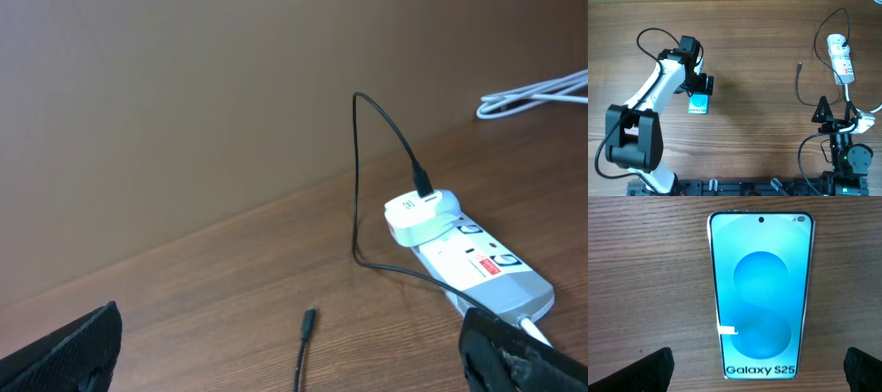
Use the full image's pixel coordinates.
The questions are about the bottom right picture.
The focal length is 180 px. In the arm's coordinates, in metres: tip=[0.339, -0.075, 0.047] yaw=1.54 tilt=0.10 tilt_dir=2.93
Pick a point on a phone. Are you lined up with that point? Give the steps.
Phone: at (760, 294)
Spot straight below the gripper: (758, 311)
Offset right in the picture ≈ 0.002 m
Offset up in the picture ≈ 0.015 m
Picture right, in the arm's axes = (cos(yaw), sin(yaw)) = (cos(1.54), sin(1.54)) = (0.031, 1.000)
Picture up, in the arm's axes = (-sin(yaw), cos(yaw)) = (-1.000, 0.031)
Move = offset right * picture right + offset up * picture up = 0.002 * (0.031, 1.000) + 0.015 * (-1.000, 0.031) = (-0.015, 0.002) m
New position = tip + move = (0.339, -0.075) + (-0.015, 0.002) = (0.324, -0.073) m
Length of the move = sqrt((-0.015)^2 + 0.002^2) = 0.015 m
Lined up (within 0.02 m)? 0.015 < 0.02, so yes
